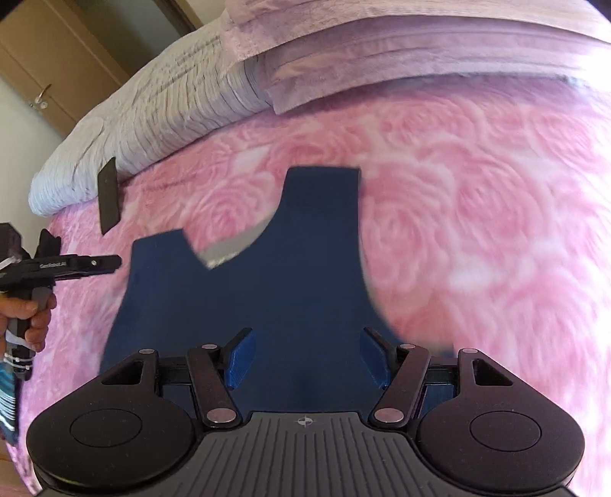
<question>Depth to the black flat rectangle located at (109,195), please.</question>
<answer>0.46m</answer>
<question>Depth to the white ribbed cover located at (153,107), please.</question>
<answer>0.40m</answer>
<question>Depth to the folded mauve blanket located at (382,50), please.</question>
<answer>0.27m</answer>
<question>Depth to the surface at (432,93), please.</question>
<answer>0.29m</answer>
